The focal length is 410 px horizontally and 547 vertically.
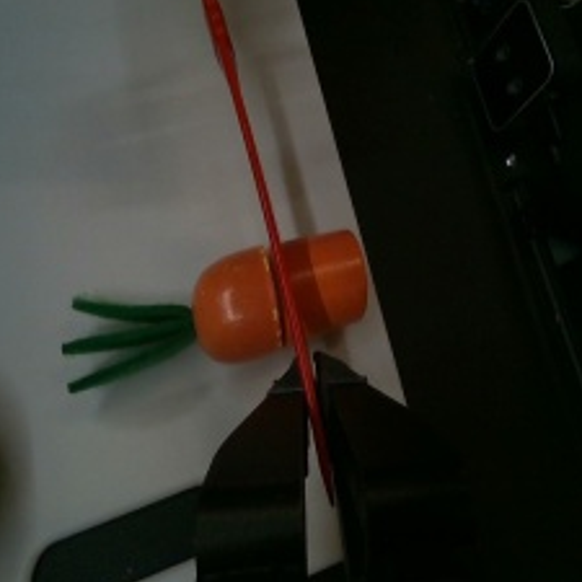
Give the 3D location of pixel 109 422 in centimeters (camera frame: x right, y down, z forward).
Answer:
(-8.3, 4.5, 18.6)

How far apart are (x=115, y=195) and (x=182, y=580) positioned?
5.71 inches

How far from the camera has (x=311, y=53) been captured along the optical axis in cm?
25.2

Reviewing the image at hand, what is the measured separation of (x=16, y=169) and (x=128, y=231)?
0.063m

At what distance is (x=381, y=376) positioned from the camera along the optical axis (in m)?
0.205

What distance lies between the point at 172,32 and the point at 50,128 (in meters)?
0.080

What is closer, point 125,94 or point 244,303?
point 244,303

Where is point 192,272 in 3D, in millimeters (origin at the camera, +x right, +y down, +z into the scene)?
(-50, -7, 208)

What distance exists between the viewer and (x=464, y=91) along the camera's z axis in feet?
0.836

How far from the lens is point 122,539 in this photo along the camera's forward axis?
0.174 meters

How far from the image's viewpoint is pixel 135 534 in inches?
6.90

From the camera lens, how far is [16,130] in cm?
22.0

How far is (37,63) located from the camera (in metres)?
0.232

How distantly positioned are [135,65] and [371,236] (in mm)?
153

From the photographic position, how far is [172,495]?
181mm

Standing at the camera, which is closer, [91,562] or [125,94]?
[91,562]
